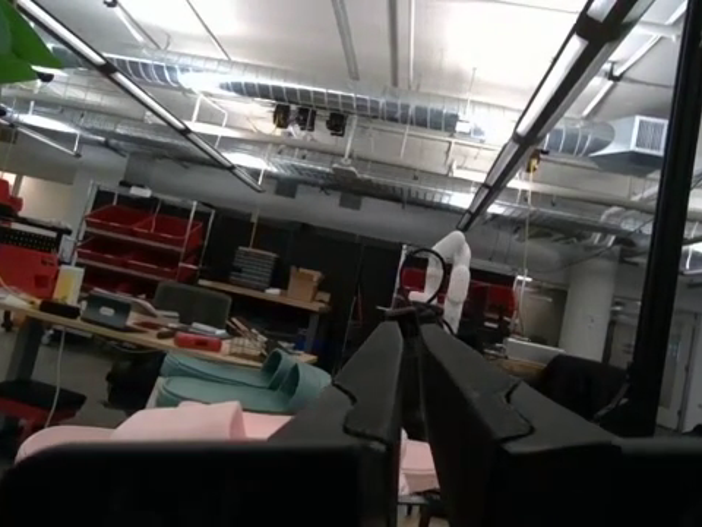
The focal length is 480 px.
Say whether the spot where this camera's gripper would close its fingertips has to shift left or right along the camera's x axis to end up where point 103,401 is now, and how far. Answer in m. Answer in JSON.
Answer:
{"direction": "left", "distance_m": 1.461}

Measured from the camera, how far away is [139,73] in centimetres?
423.8

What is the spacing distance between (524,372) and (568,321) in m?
2.880

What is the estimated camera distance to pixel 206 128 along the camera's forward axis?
498.8cm

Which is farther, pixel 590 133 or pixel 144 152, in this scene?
pixel 144 152

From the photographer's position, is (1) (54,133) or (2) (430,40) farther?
(1) (54,133)

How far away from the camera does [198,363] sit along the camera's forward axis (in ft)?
2.003

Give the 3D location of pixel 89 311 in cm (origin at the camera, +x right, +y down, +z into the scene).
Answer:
(-121.1, 22.2, 223.4)

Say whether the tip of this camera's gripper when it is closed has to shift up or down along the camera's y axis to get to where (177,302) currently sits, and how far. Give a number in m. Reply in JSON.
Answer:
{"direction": "down", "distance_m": 0.230}

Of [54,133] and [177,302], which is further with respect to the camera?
[54,133]

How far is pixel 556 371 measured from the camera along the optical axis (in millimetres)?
2255

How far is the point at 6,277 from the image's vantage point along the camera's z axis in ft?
8.690

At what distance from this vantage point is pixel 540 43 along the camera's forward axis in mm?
3130

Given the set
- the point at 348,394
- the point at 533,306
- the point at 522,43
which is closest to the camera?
the point at 348,394

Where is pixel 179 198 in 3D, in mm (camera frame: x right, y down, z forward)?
(-1857, -703, 5209)

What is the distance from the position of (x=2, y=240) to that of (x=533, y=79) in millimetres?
3628

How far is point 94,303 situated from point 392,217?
3526mm

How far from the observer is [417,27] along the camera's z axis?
3.284 m

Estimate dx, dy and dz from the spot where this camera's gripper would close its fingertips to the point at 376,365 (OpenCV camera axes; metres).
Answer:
(-0.010, -0.002, -0.027)

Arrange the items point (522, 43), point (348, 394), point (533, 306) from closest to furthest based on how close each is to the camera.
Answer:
point (348, 394), point (522, 43), point (533, 306)

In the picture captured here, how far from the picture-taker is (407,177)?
16.456 ft

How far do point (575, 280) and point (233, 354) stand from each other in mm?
4113

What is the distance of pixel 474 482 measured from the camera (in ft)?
0.231

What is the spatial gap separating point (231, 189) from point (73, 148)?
6.116 feet

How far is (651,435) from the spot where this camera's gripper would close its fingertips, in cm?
79.1

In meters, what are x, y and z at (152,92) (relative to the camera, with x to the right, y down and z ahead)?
(-1.941, -1.671, 4.720)

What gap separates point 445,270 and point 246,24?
98.00 inches
